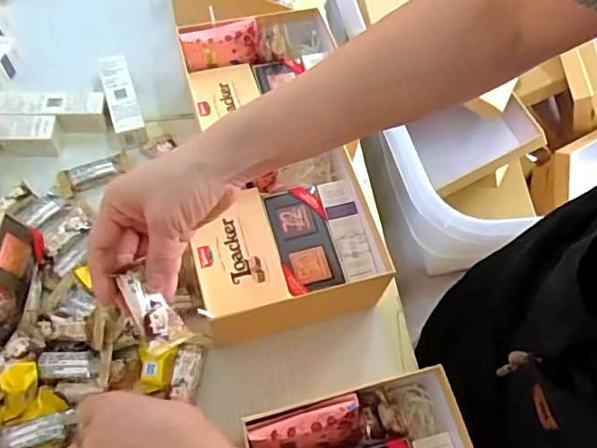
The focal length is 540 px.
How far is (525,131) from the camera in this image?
0.691 m

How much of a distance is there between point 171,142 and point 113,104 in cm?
7.4

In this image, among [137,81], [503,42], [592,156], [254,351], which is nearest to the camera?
[503,42]

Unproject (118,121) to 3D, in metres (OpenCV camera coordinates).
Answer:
(-0.196, -0.111, 0.591)

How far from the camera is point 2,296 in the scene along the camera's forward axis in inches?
18.71

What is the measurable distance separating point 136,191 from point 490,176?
0.534 m

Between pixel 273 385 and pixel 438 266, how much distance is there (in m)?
0.361

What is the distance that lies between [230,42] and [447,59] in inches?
12.63

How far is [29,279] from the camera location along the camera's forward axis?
20.64 inches

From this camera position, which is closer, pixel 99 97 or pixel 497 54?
pixel 497 54

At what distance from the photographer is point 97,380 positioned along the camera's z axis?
46.9cm

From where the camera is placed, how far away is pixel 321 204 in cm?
53.2

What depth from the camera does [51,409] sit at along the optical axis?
1.510ft

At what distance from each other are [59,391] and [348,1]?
0.655 meters

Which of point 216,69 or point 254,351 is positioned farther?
point 216,69

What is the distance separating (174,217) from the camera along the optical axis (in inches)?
14.10

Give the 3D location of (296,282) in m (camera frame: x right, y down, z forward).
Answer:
(-0.002, 0.053, 0.489)

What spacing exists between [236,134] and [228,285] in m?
0.163

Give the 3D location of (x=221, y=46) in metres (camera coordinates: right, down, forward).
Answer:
(-0.085, -0.194, 0.591)

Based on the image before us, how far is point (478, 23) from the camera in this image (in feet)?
1.056

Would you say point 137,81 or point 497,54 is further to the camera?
point 137,81

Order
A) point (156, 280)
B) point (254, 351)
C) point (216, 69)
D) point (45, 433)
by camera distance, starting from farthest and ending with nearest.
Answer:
point (216, 69), point (254, 351), point (45, 433), point (156, 280)

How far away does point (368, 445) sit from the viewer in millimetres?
446
